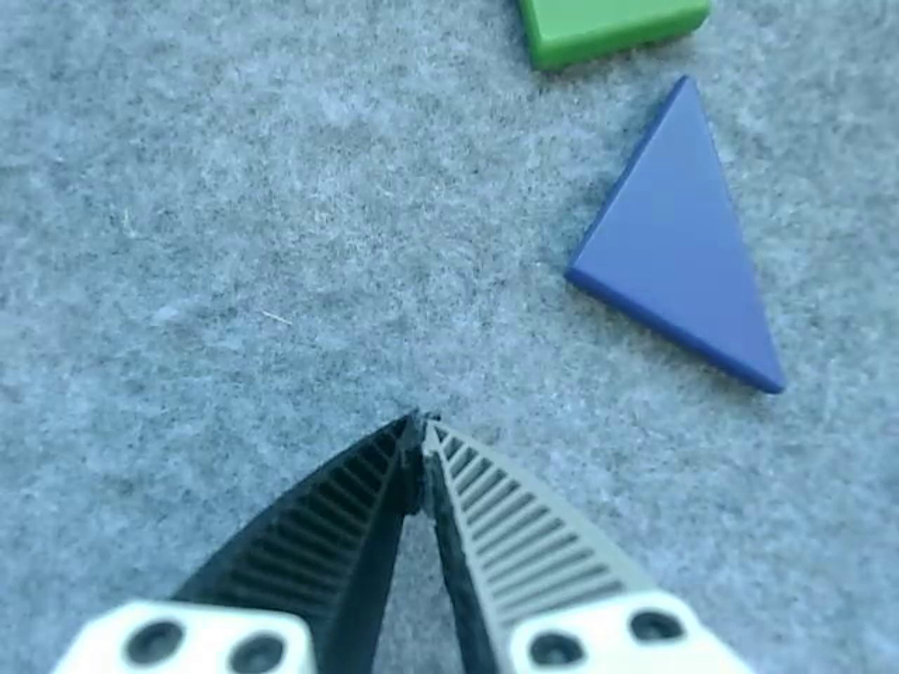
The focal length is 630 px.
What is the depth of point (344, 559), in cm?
9.1
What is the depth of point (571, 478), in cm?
12.8
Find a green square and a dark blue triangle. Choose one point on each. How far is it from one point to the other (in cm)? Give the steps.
Green square: at (610, 25), depth: about 12.5 cm
Dark blue triangle: at (684, 252), depth: about 12.1 cm
Difference across the image: about 4.7 cm
Depth difference = 12.5 - 12.1 = 0.4 cm
Straight-line distance = sqrt(difference across the image^2 + depth difference^2) = sqrt(4.7^2 + 0.4^2) = 4.7 cm
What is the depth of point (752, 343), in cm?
12.0
